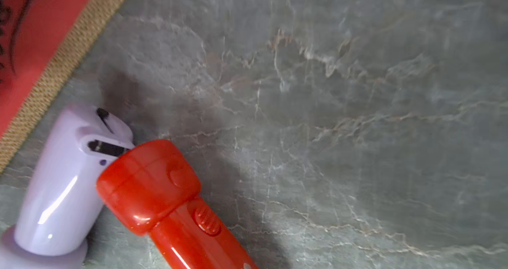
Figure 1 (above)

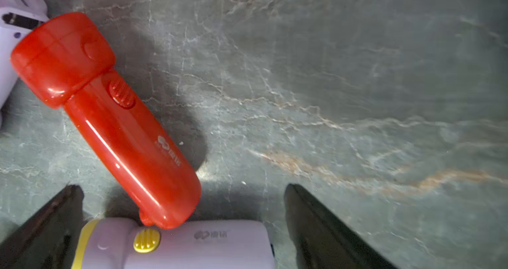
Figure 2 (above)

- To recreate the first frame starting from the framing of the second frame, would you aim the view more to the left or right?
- left
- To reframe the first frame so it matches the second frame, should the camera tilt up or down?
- down
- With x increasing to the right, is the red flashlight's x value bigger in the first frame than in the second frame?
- yes
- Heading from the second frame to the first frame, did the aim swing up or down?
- up
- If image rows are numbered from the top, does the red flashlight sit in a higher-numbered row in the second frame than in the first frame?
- no
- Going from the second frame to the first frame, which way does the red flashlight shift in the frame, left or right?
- right
